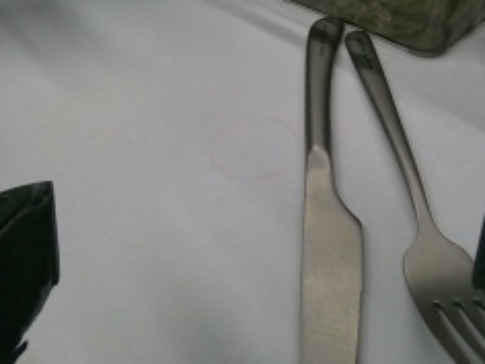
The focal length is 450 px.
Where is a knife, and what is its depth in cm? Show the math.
Pixel: (333, 229)
Edges: (304, 214), (352, 215)
Size in the image = √((352 − 304)² + (215 − 214)²) = 48 px
Real size ≈ 1.7 cm
Distance from the camera = focal length × real size ÷ size in the image = 450 × 1.7 ÷ 48 = 15.9 cm
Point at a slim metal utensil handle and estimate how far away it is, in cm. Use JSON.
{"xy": [360, 46], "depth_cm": 23.0}
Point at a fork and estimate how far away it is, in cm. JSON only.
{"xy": [457, 311], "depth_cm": 13.6}
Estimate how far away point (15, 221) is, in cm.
7.3
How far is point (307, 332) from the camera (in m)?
0.139
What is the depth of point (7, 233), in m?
0.071
